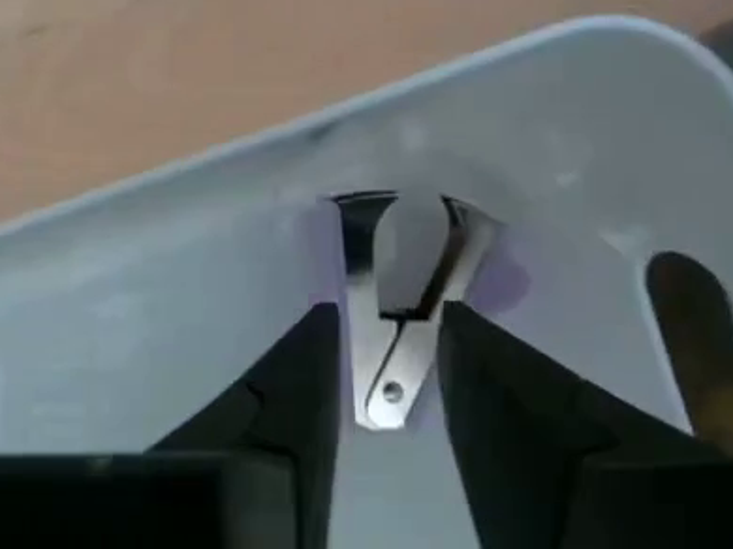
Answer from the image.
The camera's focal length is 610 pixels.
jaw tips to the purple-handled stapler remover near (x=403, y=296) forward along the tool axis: 3.6 cm
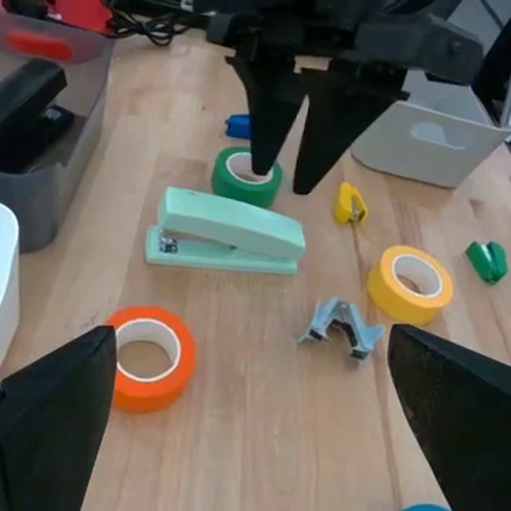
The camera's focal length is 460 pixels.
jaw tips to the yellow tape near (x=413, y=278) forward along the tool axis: 25.0 cm
